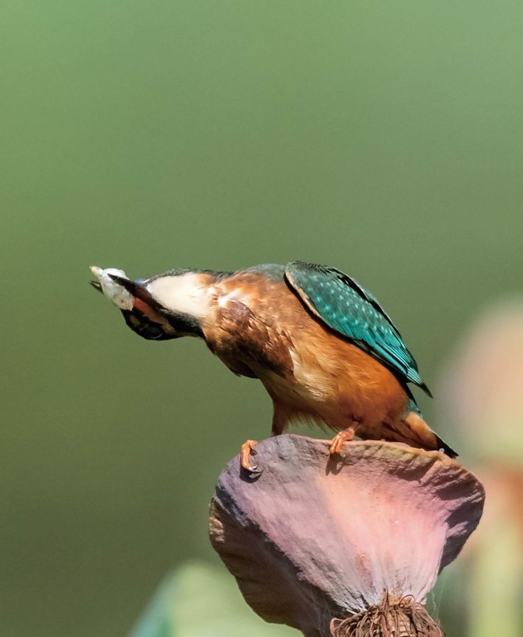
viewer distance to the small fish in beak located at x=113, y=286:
38.5cm
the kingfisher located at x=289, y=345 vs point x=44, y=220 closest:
the kingfisher located at x=289, y=345
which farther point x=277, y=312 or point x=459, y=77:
point x=459, y=77
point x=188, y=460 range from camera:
48.5cm
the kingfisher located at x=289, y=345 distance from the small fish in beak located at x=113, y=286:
6.4cm
